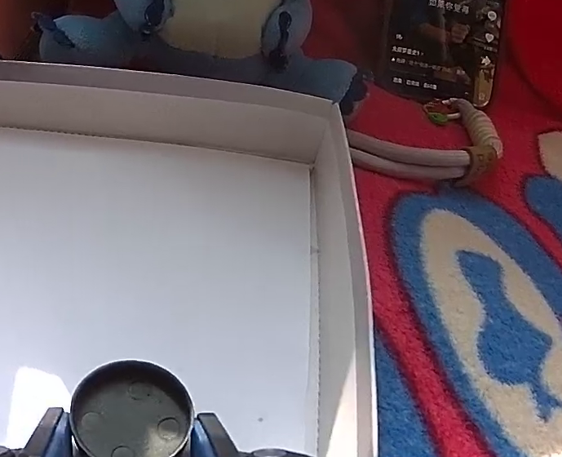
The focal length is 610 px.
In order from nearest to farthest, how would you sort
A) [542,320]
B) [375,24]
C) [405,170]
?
[542,320]
[405,170]
[375,24]

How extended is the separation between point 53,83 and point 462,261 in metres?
0.185

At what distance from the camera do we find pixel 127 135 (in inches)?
10.03

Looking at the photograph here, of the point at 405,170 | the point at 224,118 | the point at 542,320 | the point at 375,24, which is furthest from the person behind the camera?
the point at 375,24

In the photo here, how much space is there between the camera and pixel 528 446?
0.615ft

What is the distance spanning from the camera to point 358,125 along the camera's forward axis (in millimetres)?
299

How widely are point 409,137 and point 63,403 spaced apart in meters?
0.213

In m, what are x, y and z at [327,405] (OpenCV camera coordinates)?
(0.015, 0.052, 0.177)

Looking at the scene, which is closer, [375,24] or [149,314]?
[149,314]

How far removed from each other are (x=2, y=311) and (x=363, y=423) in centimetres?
12.0

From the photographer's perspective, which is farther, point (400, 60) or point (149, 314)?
point (400, 60)

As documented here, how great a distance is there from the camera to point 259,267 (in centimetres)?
21.9

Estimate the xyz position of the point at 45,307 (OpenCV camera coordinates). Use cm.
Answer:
(-7.7, 2.6, 18.8)

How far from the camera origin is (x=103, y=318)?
0.190 meters

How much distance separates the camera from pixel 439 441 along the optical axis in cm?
18.4

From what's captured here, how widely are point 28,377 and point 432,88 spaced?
0.274 metres

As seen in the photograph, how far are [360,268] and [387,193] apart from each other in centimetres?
8.7

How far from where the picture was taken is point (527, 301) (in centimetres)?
23.4

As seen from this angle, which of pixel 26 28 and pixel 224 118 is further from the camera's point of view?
pixel 26 28

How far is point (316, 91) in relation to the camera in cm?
28.0

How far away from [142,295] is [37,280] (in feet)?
0.121

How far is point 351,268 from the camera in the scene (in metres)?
0.191

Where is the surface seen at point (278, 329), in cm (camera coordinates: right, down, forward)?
(0.0, 3.3, 20.1)
